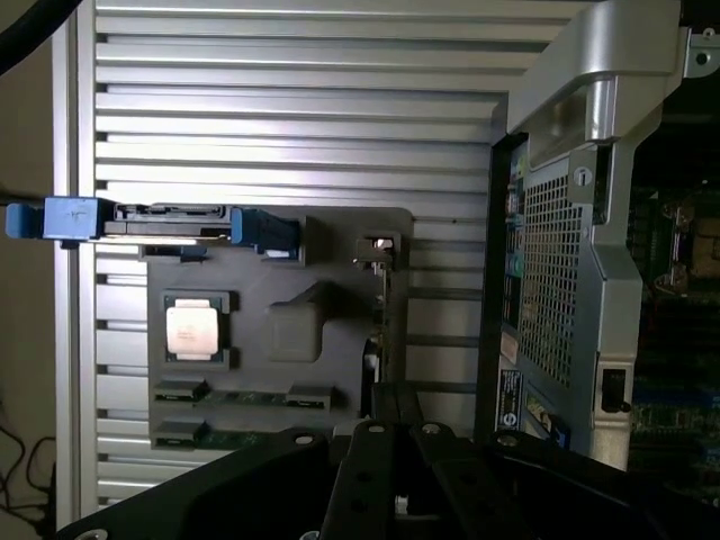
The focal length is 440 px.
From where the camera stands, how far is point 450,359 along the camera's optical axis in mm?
369

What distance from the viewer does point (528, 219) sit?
0.968 ft

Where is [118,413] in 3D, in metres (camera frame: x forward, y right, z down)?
(0.386, -0.212, 0.122)

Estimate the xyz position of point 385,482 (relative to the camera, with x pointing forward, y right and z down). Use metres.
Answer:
(0.084, 0.005, 0.040)

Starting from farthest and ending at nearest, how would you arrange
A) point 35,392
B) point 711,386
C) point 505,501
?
point 35,392, point 711,386, point 505,501

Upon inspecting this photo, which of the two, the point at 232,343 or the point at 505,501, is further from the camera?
the point at 232,343

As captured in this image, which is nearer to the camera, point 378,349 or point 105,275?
point 378,349

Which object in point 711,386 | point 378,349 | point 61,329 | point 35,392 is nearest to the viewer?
point 378,349

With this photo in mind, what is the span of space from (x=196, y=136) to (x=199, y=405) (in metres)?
0.221

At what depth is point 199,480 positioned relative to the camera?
0.288 feet

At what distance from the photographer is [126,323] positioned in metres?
0.382

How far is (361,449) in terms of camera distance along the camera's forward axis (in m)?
0.098

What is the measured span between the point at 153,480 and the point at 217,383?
0.112 meters

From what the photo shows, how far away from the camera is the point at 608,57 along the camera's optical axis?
185mm

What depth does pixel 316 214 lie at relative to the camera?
36.1cm

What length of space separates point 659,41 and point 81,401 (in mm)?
472

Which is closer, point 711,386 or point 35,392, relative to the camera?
point 711,386

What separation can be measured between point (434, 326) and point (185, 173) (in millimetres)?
245

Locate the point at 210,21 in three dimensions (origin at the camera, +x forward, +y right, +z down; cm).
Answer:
(36.1, -12.2, -20.8)

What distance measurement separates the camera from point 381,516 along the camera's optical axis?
73mm

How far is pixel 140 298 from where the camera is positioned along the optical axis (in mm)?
377

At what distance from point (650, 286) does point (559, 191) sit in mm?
156

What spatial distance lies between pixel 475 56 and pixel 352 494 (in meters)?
0.359
